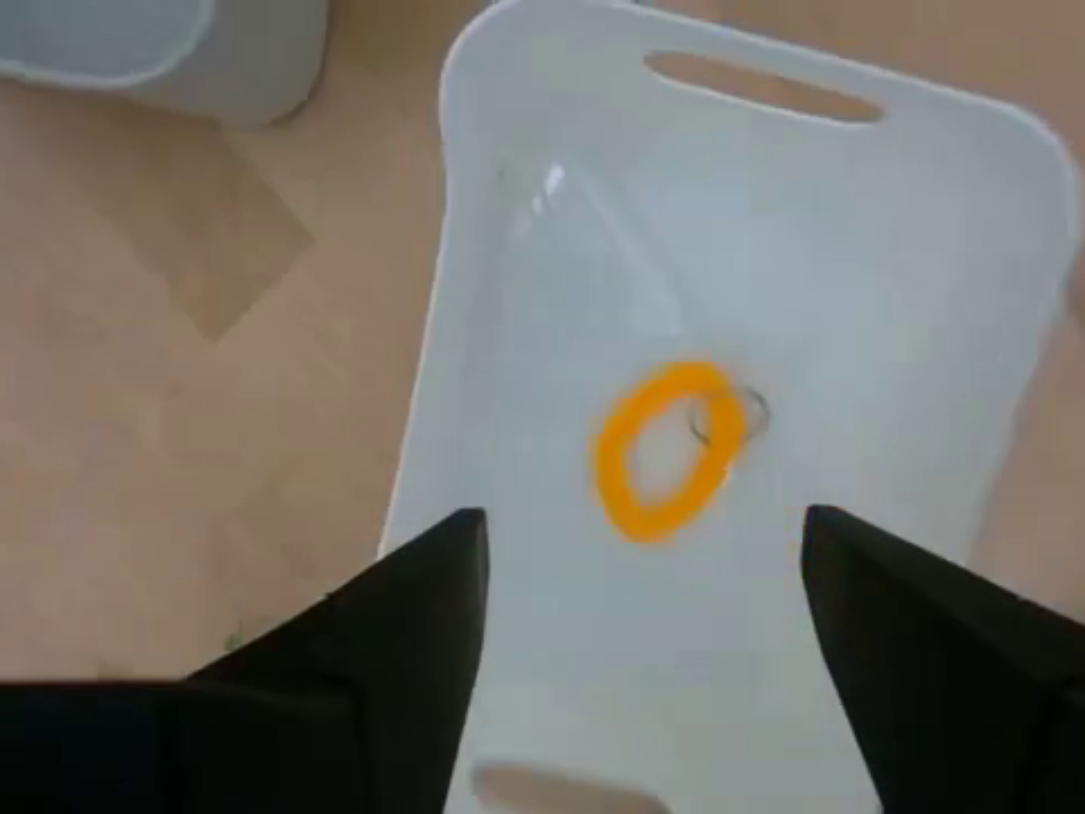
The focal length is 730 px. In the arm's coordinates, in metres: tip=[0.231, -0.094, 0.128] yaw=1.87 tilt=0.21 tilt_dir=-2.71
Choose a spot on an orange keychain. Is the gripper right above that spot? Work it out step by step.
Orange keychain: at (661, 448)
Going straight down, the gripper lands at: (616, 411)
Error right in the image ~ 0.014 m
Error up in the image ~ -0.012 m
Image right, in the arm's axes = (cos(yaw), sin(yaw)) = (cos(1.87), sin(1.87)) = (-0.295, 0.956)
Image up, in the arm's axes = (-sin(yaw), cos(yaw)) = (-0.956, -0.295)
Move = error right * image right + error up * image up = 0.014 * (-0.295, 0.956) + (-0.012) * (-0.956, -0.295) = (0.007, 0.017) m
New position = tip + move = (0.231, -0.094) + (0.007, 0.017) = (0.238, -0.077) m
Length of the move = sqrt(0.007**2 + 0.017**2) = 0.018 m
Lined up (within 0.02 m)? 0.018 < 0.02, so yes
